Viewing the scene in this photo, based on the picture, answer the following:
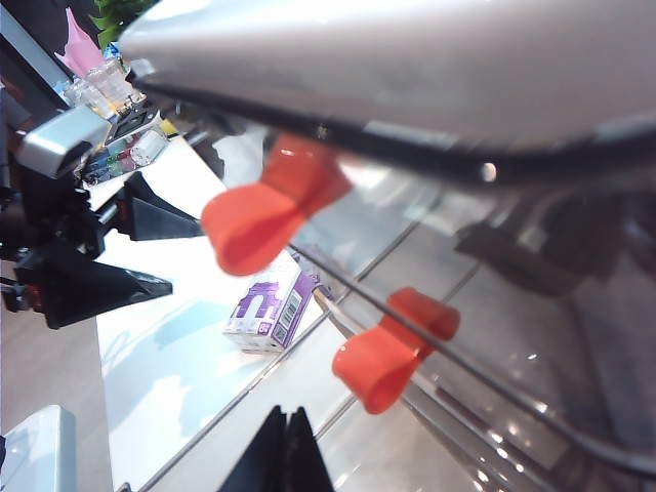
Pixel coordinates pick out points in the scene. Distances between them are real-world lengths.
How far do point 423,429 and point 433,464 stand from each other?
2.1 centimetres

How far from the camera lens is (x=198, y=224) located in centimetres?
41.6

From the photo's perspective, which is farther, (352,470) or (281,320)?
(281,320)

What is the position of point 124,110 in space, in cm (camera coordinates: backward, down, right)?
(-112.0, -32.1, -50.1)

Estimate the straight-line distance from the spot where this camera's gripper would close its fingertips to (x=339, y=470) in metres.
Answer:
0.211

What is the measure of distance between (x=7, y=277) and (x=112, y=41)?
2.189ft

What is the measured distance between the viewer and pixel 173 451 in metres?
0.357

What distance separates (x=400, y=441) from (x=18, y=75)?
2341 millimetres

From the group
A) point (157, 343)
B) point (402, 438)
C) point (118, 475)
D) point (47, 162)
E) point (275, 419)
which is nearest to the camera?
point (275, 419)

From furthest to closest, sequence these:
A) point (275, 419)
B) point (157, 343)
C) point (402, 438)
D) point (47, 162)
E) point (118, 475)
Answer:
point (157, 343), point (118, 475), point (47, 162), point (402, 438), point (275, 419)

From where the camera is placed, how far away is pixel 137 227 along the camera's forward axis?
0.417m

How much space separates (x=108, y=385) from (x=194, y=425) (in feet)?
0.481

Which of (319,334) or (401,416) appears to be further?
(319,334)

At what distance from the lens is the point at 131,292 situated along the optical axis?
1.118ft

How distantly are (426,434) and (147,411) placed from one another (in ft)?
0.842

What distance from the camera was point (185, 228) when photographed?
0.414 metres

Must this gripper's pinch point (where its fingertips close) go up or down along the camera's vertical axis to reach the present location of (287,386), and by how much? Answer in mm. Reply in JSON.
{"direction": "down", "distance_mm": 69}

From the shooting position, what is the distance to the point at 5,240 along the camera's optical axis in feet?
1.138

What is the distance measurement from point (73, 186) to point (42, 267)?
3.02 inches

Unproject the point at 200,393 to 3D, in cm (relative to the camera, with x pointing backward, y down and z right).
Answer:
(-38.9, 12.4, -11.1)

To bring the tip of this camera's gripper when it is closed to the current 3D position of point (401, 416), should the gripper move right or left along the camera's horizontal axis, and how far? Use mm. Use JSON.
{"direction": "right", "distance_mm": 50}

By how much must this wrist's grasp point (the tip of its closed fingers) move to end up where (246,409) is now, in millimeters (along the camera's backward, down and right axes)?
(-255, 87, -57)

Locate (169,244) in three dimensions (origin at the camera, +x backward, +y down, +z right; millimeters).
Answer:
(-619, 0, -218)

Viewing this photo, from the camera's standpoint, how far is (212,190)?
672mm

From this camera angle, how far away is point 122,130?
101.3 centimetres

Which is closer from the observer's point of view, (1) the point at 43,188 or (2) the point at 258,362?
(1) the point at 43,188

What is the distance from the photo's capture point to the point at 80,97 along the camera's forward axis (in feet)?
4.485
